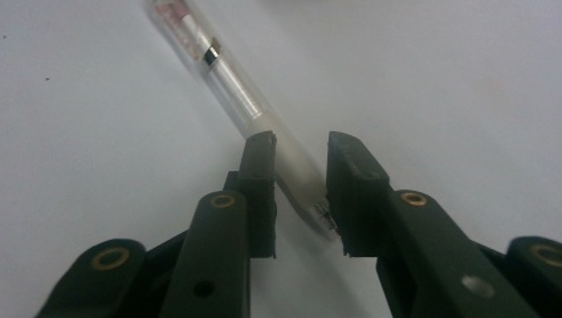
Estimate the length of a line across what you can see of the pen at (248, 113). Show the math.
True span ≈ 1.6 cm
Edges: (235, 123), (265, 102)
Apparent span = √((265 − 235)² + (123 − 102)²) = 37 px
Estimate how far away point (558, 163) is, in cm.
13.4
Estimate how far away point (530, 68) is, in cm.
15.4
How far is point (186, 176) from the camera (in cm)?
10.8
